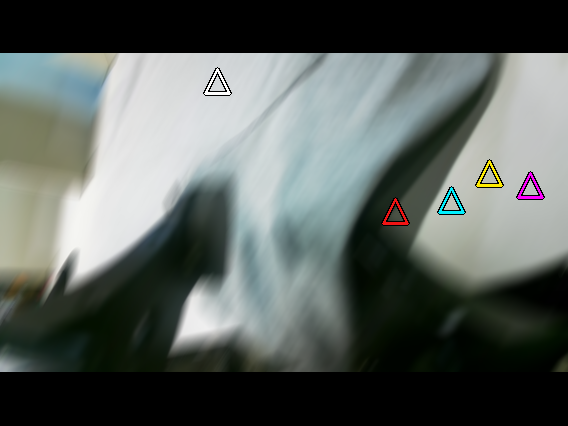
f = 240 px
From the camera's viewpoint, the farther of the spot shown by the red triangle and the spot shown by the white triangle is the spot shown by the white triangle.
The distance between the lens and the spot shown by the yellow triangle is 83 millimeters.
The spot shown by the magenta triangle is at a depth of 76 millimeters.
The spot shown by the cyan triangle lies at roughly 89 millimeters from the camera.
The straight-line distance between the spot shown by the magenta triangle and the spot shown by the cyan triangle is 22 millimeters.
